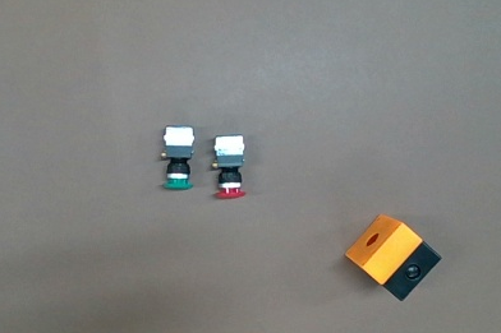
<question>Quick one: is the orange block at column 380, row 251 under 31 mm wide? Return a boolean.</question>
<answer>False</answer>
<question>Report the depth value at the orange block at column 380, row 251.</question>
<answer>22.7 in.</answer>
